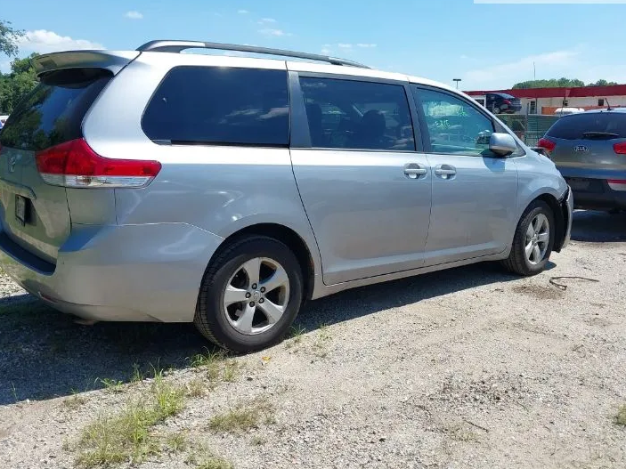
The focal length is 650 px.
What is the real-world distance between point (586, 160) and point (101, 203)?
6.96 metres

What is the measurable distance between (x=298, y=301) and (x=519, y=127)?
1796cm

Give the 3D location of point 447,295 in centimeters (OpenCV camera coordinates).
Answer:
(115, 52, 553)

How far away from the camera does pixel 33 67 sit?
4.51 m

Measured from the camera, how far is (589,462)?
2.97 meters

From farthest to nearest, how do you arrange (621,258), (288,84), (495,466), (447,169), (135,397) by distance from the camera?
(621,258) → (447,169) → (288,84) → (135,397) → (495,466)

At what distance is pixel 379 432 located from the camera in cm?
320

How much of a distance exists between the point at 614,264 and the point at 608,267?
0.18m

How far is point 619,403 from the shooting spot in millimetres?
3552

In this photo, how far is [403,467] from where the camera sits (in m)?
2.90

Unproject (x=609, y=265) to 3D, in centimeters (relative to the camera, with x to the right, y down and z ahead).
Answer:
(309, 32, 677)

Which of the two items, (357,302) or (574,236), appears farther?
(574,236)

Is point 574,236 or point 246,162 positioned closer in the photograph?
point 246,162

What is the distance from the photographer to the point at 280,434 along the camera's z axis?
3160mm

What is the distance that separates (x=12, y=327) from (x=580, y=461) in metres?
3.69

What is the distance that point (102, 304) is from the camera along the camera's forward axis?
3.57m

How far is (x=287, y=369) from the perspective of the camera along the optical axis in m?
3.94

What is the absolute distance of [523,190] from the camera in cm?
584

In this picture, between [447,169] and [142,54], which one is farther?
[447,169]

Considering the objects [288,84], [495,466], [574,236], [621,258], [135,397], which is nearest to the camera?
[495,466]

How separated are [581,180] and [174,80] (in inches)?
254

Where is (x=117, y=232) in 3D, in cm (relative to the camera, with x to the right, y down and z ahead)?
(-106, -1, 348)

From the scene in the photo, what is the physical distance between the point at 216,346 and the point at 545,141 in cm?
657
